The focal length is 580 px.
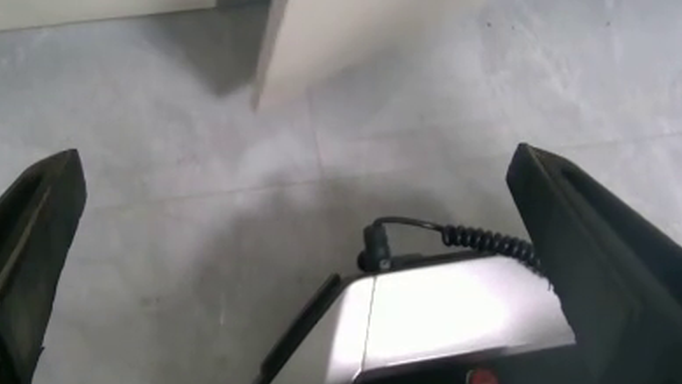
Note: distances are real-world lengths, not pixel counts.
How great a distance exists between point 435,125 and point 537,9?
25.8cm

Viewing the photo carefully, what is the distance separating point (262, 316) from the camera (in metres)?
0.800

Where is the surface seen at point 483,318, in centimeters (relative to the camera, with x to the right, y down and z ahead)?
(14.0, 12.6, 59.2)

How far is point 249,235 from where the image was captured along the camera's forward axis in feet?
2.663

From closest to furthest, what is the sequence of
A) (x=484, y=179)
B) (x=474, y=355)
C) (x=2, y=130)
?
(x=474, y=355) → (x=2, y=130) → (x=484, y=179)

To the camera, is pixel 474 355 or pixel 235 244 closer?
pixel 474 355

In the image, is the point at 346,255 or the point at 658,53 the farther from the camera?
the point at 658,53

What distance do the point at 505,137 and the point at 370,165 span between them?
216mm

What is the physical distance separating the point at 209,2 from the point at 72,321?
468 mm

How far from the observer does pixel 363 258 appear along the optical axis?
0.635 meters

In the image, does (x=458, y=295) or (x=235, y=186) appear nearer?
(x=458, y=295)

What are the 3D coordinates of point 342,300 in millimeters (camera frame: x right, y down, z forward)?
(2, 106, 565)

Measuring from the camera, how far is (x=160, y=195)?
2.600 ft

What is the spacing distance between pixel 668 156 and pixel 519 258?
0.503 metres

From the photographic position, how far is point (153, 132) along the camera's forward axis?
801mm

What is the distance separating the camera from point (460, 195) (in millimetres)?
885

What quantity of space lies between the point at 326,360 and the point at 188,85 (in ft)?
1.523

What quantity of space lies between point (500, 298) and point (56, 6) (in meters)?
0.578

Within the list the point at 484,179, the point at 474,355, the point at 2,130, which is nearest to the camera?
the point at 474,355

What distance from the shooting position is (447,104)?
901 millimetres

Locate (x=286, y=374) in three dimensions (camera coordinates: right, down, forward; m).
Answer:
(-0.053, 0.181, 0.564)

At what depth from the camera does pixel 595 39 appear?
96.4 cm

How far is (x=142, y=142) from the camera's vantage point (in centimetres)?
79.6
